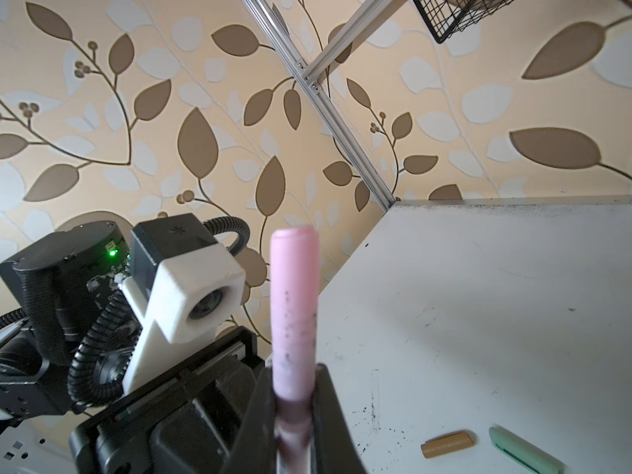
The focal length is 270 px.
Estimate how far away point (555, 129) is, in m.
0.399
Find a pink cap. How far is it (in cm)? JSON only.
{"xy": [292, 295], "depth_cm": 6.7}
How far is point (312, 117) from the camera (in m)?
0.757
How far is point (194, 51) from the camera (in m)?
0.638
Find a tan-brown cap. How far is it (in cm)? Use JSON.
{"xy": [447, 443], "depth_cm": 30.7}
